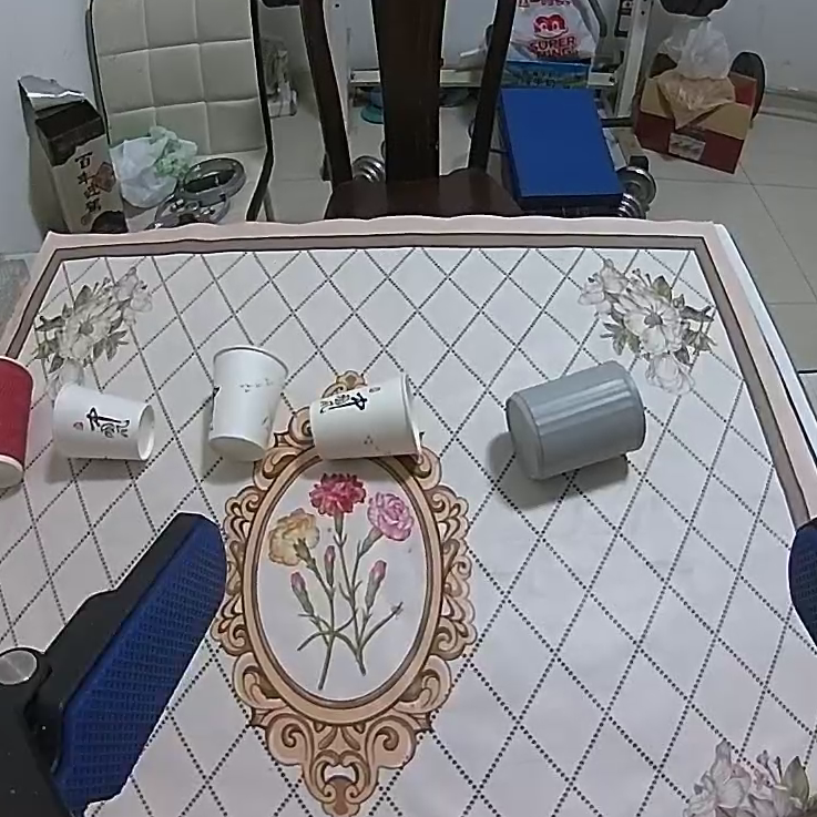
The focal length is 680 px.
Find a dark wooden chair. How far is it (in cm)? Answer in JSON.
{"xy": [409, 71], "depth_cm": 129.9}
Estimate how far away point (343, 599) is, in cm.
51.0
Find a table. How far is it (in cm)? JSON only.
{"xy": [623, 637], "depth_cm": 50.3}
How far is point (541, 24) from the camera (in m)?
2.074
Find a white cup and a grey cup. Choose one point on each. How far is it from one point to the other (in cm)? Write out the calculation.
White cup: at (246, 401), depth ≈ 56.8 cm
Grey cup: at (575, 421), depth ≈ 56.1 cm
Offset in the image plane ≈ 28.6 cm
Depth offset = 56.8 - 56.1 = 0.7 cm
Straight-line distance = √(offset in the image plane² + depth offset²) = √(28.6² + 0.7²) = 28.6 cm
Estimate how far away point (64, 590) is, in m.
0.475
